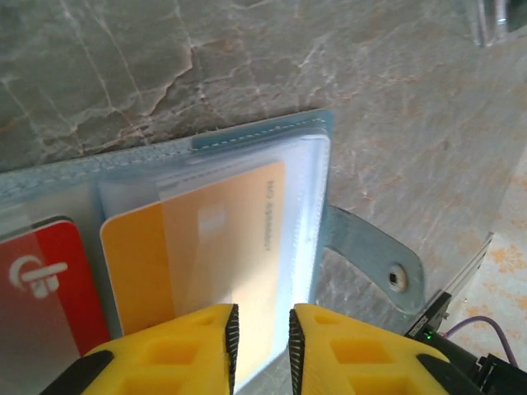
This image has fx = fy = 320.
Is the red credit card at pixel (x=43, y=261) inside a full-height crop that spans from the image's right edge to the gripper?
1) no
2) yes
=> 1
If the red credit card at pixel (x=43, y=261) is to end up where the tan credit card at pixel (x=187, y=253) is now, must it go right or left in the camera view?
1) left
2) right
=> 2
